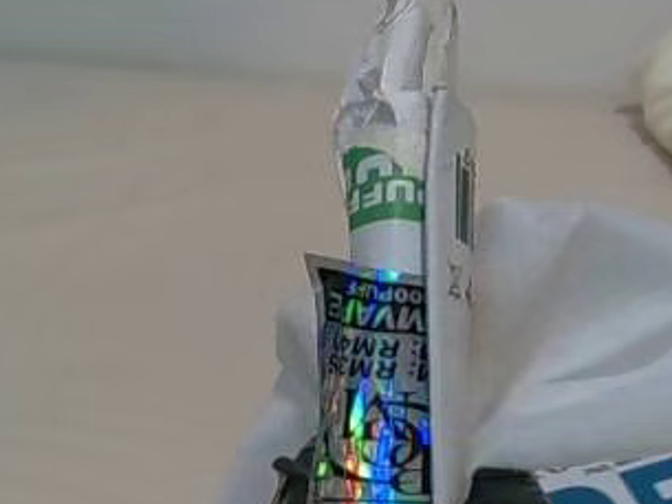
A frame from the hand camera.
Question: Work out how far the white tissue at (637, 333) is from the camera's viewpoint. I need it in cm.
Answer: 10.9 cm

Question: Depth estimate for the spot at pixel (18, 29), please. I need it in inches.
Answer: 36.1 in

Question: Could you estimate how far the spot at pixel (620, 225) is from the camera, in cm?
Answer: 11.1 cm

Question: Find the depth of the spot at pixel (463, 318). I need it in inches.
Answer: 3.6 in

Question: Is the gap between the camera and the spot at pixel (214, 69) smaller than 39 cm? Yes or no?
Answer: no

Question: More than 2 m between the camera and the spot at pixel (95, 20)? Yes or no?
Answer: no

